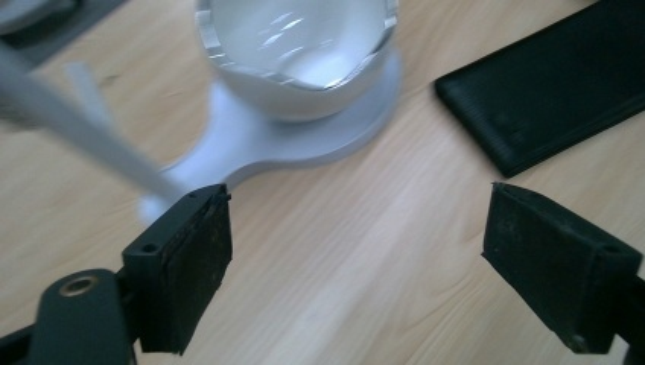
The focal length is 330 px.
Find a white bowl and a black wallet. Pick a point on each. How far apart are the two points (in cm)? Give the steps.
White bowl: pixel (297, 50), depth ≈ 29.2 cm
Black wallet: pixel (549, 90), depth ≈ 23.9 cm
Offset in the image plane ≈ 19.5 cm
Depth offset = 29.2 - 23.9 = 5.3 cm
Straight-line distance = sqrt(offset in the image plane^2 + depth offset^2) = sqrt(19.5^2 + 5.3^2) = 20.2 cm
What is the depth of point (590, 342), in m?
0.07
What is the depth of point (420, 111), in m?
0.27
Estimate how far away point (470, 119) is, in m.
0.24
